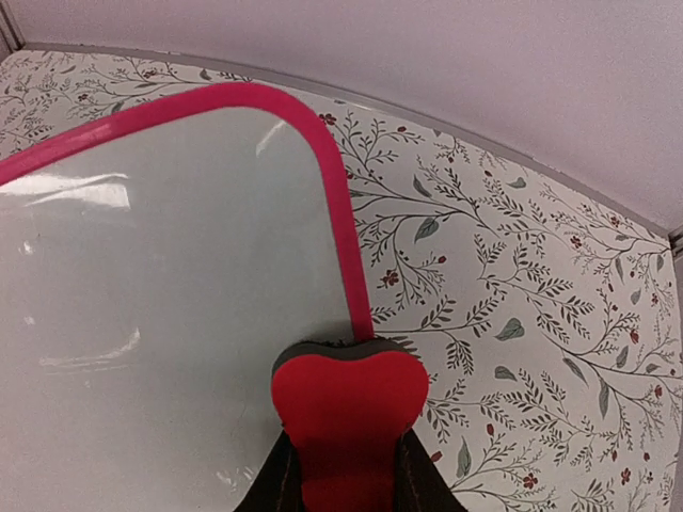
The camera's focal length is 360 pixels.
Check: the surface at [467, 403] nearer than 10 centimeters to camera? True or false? false
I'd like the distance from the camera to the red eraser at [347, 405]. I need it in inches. I'd say 3.2 inches.
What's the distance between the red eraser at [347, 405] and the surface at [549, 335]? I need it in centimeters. Just about 28.4 centimeters.
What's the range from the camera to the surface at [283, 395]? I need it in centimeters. Estimated at 7.9 centimeters.
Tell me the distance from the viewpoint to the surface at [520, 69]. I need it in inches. It's roughly 12.0 inches from the lens.
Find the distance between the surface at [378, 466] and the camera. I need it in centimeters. It's 8.0 centimeters away.
